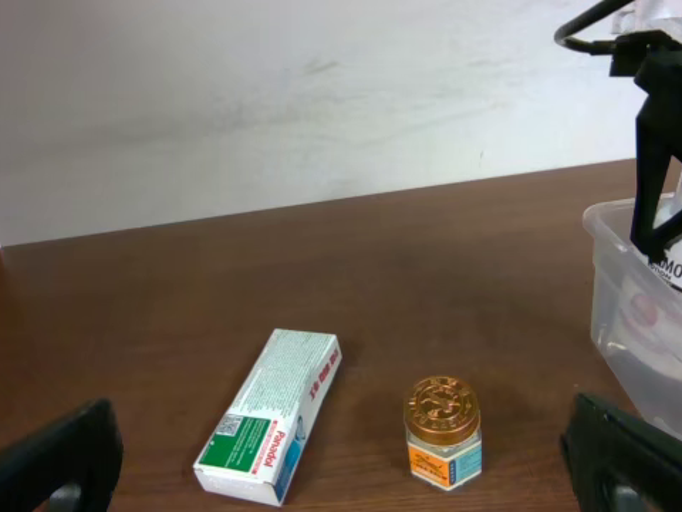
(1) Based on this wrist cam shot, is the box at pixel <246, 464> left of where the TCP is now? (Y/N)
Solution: Y
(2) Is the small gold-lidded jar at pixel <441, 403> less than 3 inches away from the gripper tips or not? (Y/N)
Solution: N
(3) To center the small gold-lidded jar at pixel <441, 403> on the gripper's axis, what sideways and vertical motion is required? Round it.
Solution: right: 5 centimeters; down: 10 centimeters
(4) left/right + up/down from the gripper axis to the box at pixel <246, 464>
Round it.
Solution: left: 5 centimeters; down: 14 centimeters
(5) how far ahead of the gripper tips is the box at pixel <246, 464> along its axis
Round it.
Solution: 10 centimeters
